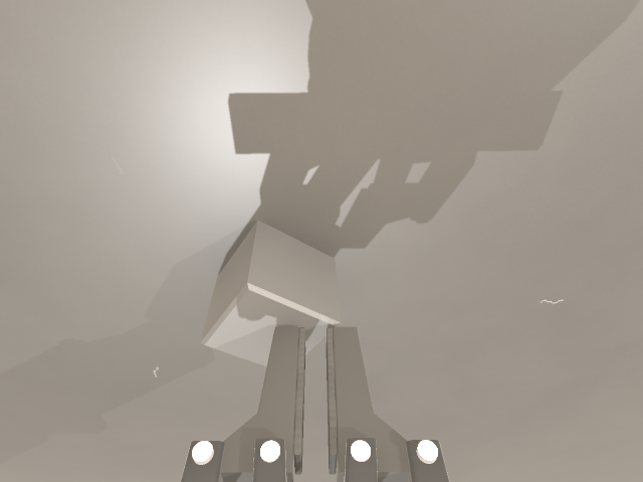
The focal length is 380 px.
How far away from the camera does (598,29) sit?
0.101m

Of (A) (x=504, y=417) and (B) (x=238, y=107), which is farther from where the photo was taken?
(A) (x=504, y=417)

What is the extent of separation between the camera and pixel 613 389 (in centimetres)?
21.7

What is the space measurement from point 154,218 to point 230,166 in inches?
1.40

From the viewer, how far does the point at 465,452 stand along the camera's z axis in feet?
0.863

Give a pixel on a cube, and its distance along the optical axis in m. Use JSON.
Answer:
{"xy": [271, 295], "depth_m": 0.113}

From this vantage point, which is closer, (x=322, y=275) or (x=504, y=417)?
(x=322, y=275)

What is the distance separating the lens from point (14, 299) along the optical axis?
0.157 metres

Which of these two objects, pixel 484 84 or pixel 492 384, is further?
pixel 492 384

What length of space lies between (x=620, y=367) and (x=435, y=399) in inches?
3.82

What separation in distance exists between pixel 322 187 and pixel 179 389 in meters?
0.143

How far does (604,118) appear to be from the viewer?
0.383 ft

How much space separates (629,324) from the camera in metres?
0.180

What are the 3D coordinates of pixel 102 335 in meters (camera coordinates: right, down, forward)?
(-0.099, 0.043, 0.173)

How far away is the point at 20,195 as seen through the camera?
0.127 metres

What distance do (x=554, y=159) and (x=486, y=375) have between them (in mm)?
126

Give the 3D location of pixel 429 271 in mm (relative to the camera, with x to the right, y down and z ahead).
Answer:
(43, 12, 155)

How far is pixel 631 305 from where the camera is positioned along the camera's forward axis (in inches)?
6.76
